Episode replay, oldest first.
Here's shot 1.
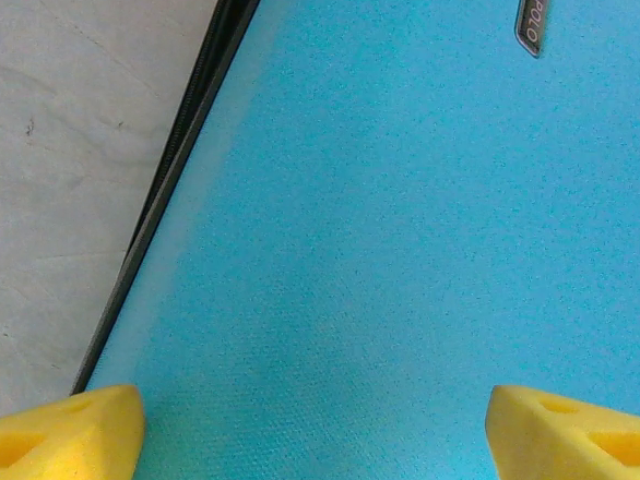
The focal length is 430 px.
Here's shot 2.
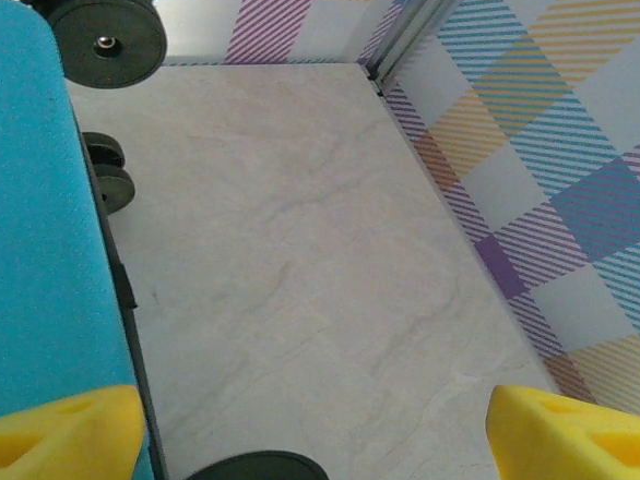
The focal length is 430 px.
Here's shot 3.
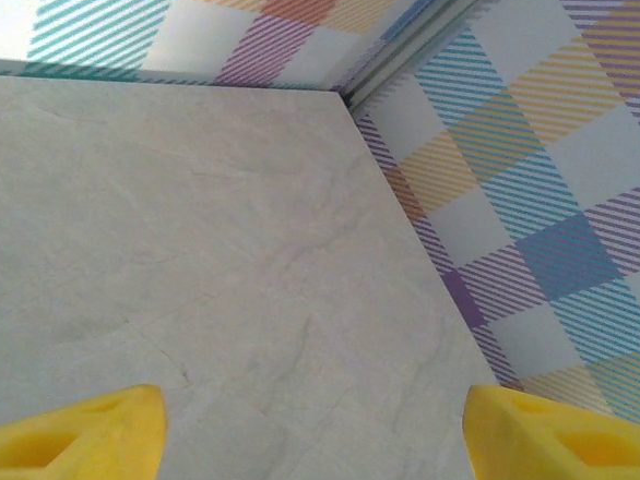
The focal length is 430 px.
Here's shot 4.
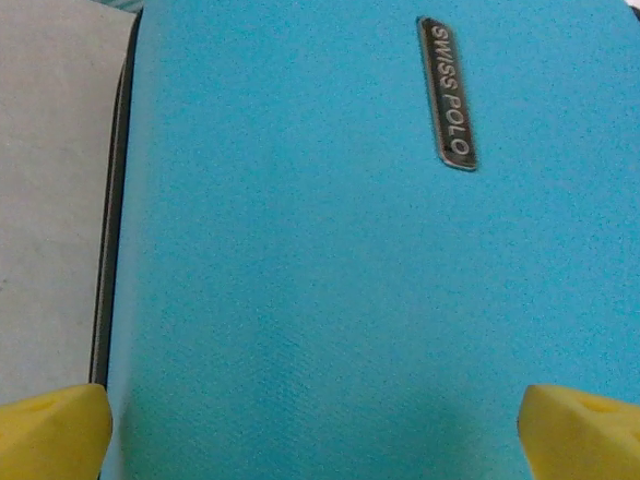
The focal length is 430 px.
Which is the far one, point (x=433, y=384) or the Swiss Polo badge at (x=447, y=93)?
The Swiss Polo badge at (x=447, y=93).
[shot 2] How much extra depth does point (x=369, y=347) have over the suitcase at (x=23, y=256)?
29.8 centimetres.
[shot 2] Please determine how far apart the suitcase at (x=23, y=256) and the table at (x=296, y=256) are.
31.2 centimetres.
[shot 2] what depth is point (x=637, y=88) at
42.4 centimetres.
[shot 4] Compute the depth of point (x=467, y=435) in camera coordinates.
10.8 centimetres.
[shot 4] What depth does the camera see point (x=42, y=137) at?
28.7 centimetres.
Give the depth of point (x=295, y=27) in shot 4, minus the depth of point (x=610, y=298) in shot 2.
-34.7 centimetres.
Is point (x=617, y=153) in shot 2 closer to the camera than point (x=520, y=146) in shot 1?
No.
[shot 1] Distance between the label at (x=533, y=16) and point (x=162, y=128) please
24.0 centimetres.
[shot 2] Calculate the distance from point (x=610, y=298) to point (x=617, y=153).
16.2 centimetres.
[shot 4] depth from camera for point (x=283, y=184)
11.6 centimetres.
